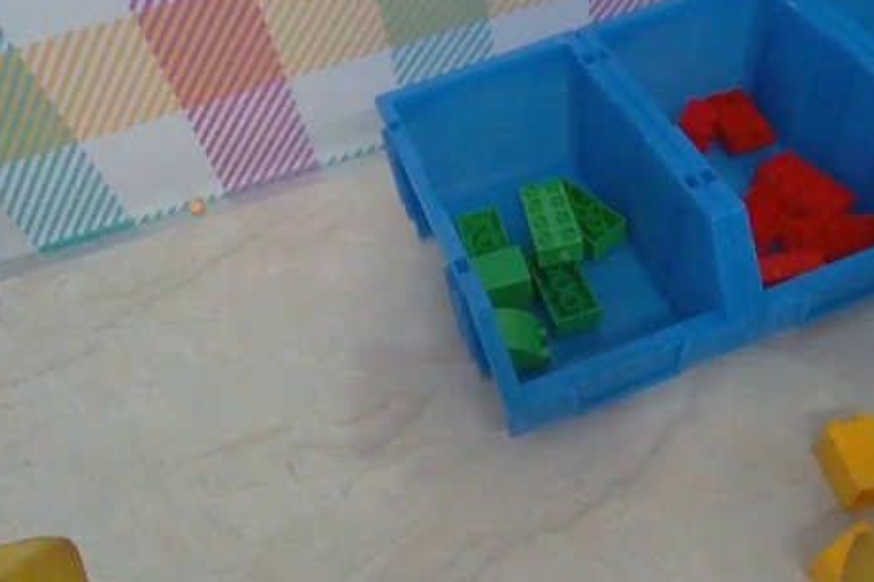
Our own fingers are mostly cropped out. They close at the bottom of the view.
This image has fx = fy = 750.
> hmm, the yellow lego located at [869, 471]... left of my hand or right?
right
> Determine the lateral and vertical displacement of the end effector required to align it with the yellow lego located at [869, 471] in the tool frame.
right by 22.0 cm; down by 18.7 cm
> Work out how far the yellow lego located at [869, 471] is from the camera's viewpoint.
about 39.6 cm
